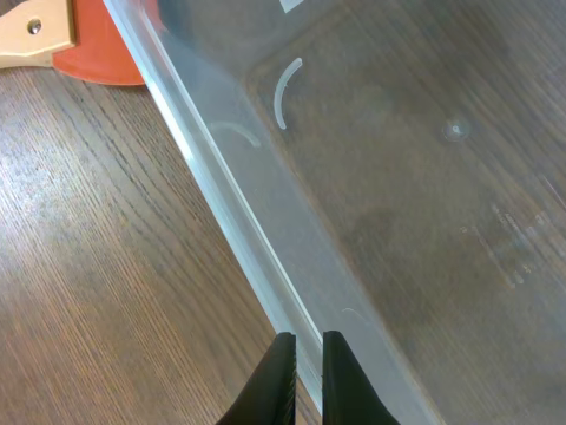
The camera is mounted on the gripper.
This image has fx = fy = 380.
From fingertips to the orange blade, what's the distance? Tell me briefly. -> Approximately 21.1 centimetres.
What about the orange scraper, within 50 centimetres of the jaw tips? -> Yes.
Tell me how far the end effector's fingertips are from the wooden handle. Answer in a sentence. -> The wooden handle is 25.6 centimetres away.
